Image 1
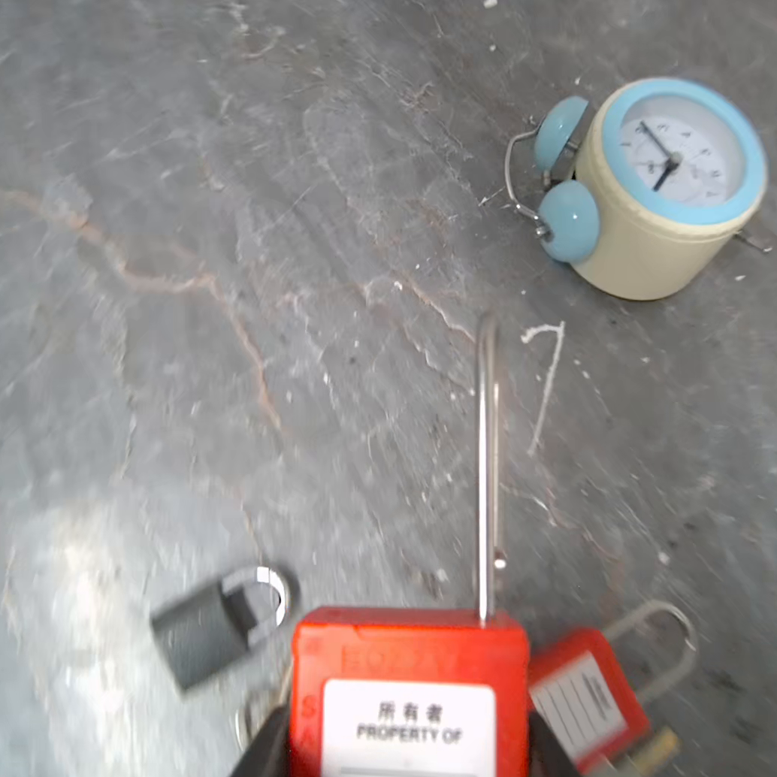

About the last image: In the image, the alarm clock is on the right.
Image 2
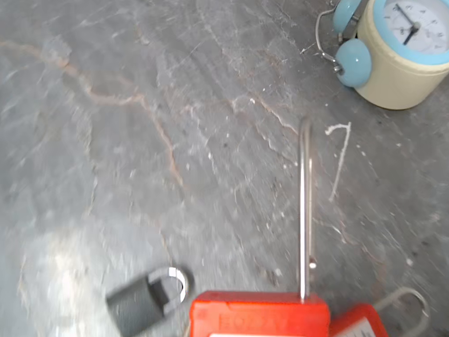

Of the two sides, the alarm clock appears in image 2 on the right.
